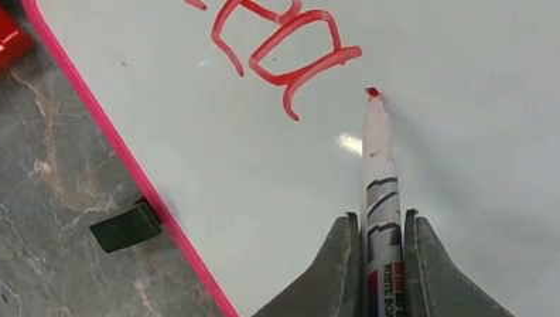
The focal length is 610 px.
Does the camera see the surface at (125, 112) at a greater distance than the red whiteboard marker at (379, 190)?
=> Yes.
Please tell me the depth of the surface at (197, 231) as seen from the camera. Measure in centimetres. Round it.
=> Close to 24 cm.
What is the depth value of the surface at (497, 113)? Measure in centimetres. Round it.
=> Depth: 17 cm.
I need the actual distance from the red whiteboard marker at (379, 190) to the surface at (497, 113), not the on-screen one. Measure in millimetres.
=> I get 46 mm.
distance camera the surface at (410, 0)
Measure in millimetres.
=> Maybe 170 mm.
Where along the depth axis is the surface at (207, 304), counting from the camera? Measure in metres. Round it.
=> Maybe 0.27 m.
